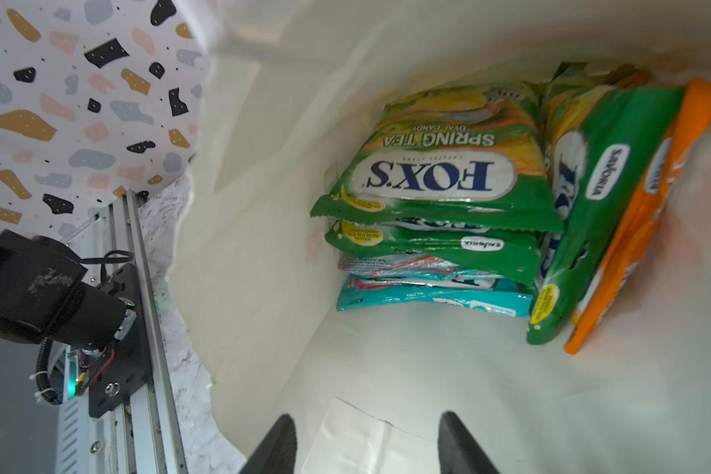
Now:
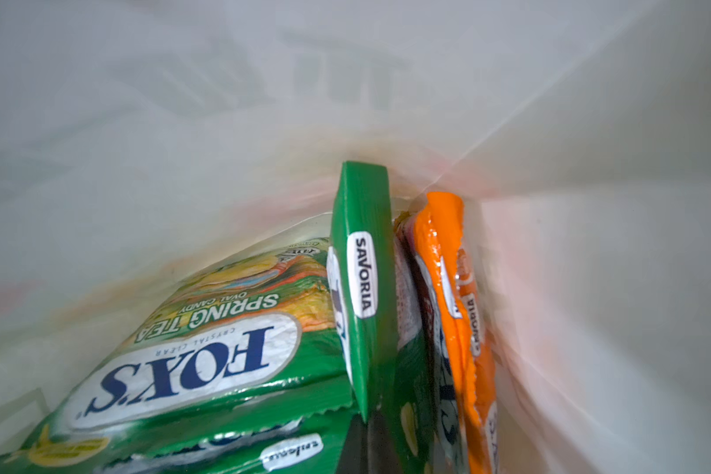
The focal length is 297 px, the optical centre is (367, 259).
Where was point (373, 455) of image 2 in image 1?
on the gripper
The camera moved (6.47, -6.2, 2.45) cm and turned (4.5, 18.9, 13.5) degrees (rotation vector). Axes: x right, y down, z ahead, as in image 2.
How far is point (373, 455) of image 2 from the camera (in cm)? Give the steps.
Same point in image 1: it moves with the camera, so can't triangulate
Estimated depth ≈ 7.3 cm
